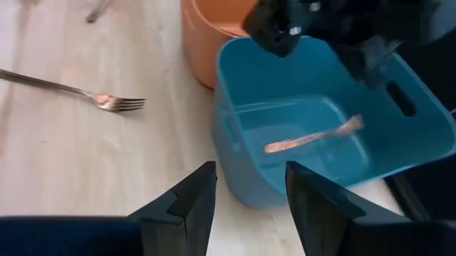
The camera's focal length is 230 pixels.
With the least rotation, the arm should get the utensil at pixel (313, 137) off the edge of the image. Should the camera yaw left or right?
[A] left
[B] right
[A] left
Would the teal bin at pixel (427, 153) be cut away before the middle if you cropped the photo bit by bit from its left side?
[A] no
[B] yes
[A] no
Gust hitting the utensil at pixel (313, 137) on its centre-facing side: would it move left or right in the photo?
[A] left
[B] right
[B] right
